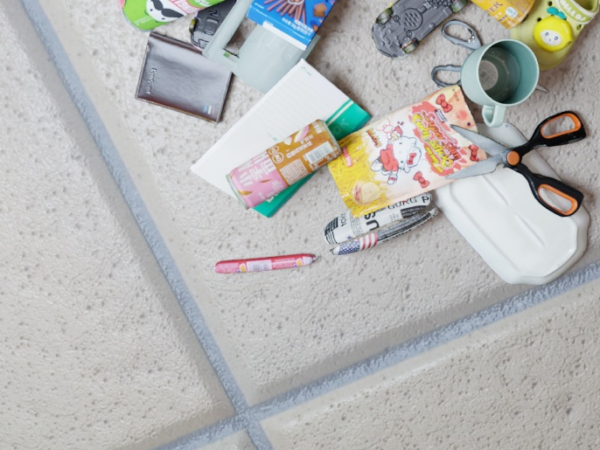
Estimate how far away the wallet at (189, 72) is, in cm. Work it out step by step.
Edge pixels: (143, 63), (229, 91)
True span ≈ 12.3 cm
Span in pixels = √((229 − 143)² + (91 − 63)²) = 90 px
Focal length ≈ 800 px
Distance = focal length × true span / span in pixels = 800 × 12.3 / 90 = 109.3 cm
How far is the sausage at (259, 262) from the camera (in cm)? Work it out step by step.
Edge pixels: (214, 268), (316, 259)
True span ≈ 14.6 cm
Span in pixels = √((316 − 214)² + (268 − 259)²) = 102 px
Distance = focal length × true span / span in pixels = 800 × 14.6 / 102 = 114.5 cm
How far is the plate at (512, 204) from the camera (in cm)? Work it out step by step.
Edge pixels: (478, 127), (585, 249)
True span ≈ 23.2 cm
Span in pixels = √((585 − 478)² + (249 − 127)²) = 162 px
Distance = focal length × true span / span in pixels = 800 × 23.2 / 162 = 114.6 cm
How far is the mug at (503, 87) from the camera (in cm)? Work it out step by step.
Edge pixels: (471, 101), (527, 46)
True span ≈ 10.3 cm
Span in pixels = √((527 − 471)² + (101 − 46)²) = 78 px
Distance = focal length × true span / span in pixels = 800 × 10.3 / 78 = 105.6 cm
